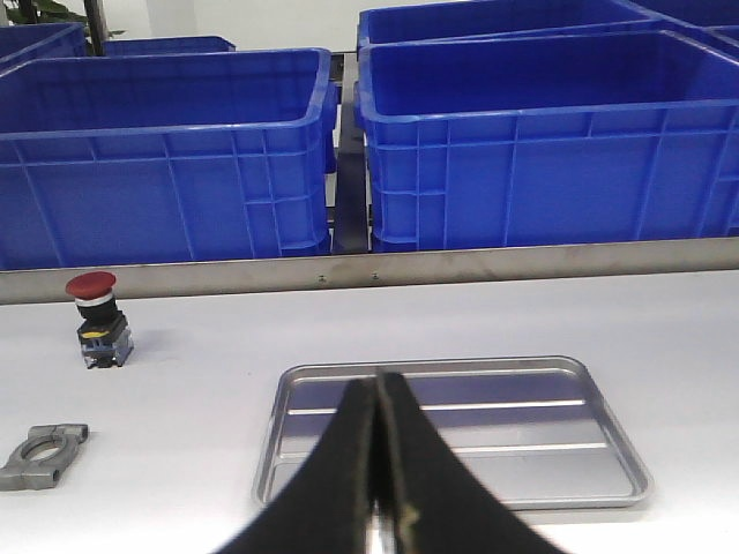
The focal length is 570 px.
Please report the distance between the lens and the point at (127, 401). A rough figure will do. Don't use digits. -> Eighteen inches
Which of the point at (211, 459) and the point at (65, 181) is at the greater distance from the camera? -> The point at (65, 181)
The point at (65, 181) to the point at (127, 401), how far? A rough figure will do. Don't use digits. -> Ten inches
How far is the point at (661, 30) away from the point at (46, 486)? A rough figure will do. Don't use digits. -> Thirty-four inches
